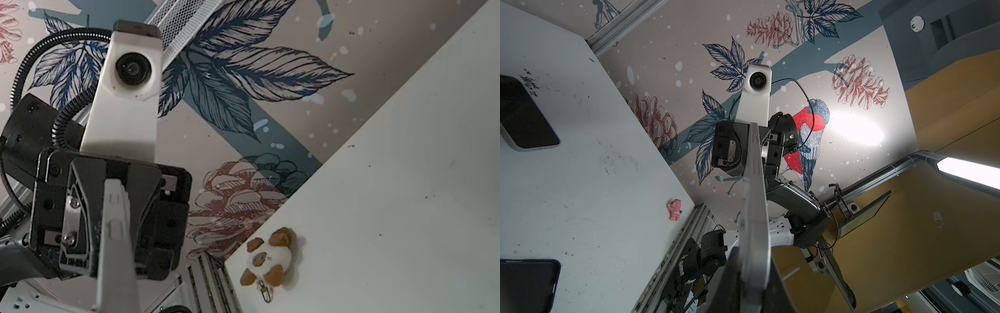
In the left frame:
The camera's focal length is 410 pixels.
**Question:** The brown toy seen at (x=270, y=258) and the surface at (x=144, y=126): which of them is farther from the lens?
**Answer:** the brown toy seen at (x=270, y=258)

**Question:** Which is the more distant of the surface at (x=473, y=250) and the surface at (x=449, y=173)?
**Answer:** the surface at (x=449, y=173)

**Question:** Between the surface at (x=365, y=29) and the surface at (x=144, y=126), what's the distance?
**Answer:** 0.629m

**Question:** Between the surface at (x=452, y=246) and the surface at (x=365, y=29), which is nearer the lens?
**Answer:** the surface at (x=452, y=246)

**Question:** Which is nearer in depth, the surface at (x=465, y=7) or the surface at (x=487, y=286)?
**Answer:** the surface at (x=487, y=286)

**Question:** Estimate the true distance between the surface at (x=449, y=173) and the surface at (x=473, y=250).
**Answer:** 0.106m

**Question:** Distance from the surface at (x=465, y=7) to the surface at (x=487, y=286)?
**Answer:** 0.505m

